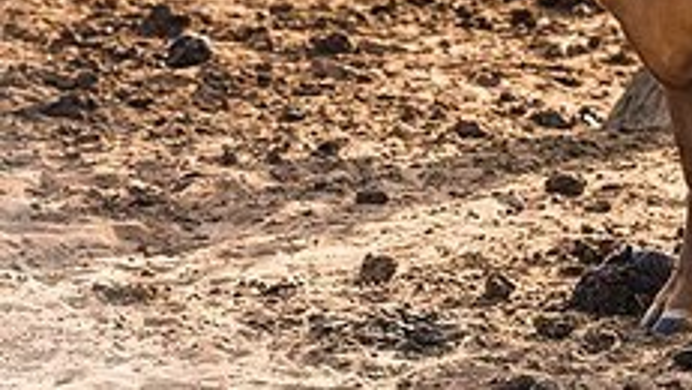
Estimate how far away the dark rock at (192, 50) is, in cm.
1585.7
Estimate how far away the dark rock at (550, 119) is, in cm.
1455.7
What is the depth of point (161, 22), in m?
16.858
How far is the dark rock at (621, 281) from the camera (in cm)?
1091.1
